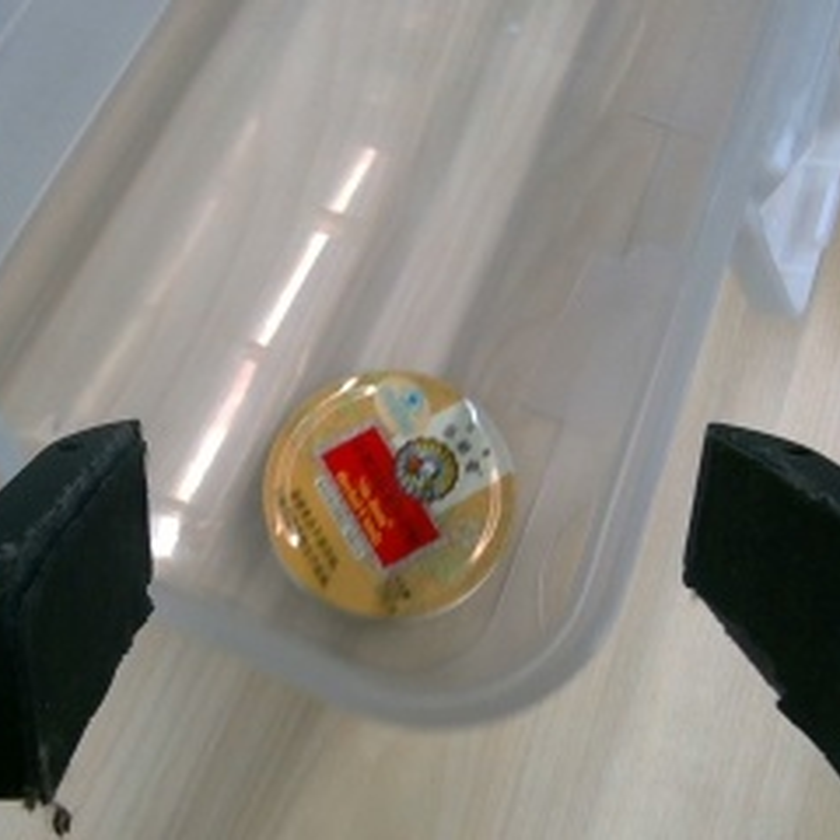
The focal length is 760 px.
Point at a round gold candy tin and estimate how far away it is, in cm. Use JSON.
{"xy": [386, 495], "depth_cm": 21.3}
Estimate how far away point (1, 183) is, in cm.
27.7
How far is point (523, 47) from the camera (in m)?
0.290
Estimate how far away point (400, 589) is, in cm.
20.8
